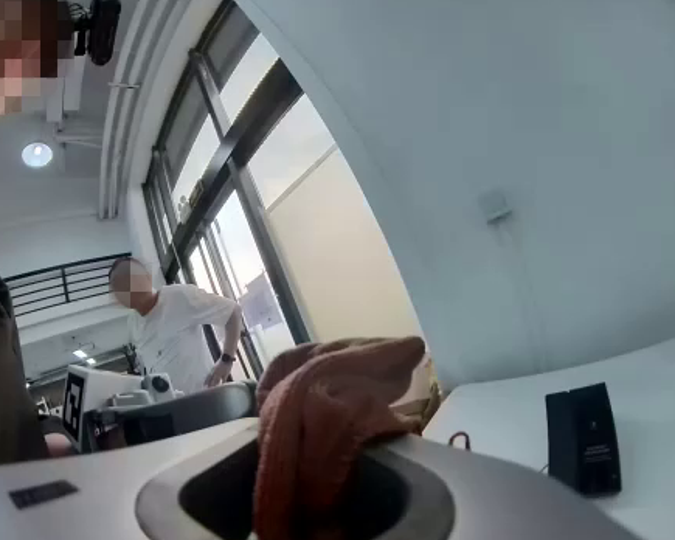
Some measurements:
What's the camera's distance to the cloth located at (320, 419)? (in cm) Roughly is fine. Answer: Approx. 7cm
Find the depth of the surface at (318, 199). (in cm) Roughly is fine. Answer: Approx. 137cm
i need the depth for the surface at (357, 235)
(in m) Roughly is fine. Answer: Approx. 1.26m
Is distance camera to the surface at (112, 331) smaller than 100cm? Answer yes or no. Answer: No
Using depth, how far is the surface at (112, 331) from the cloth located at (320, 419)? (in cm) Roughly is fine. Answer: Approx. 485cm
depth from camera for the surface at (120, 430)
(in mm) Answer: Approx. 84mm
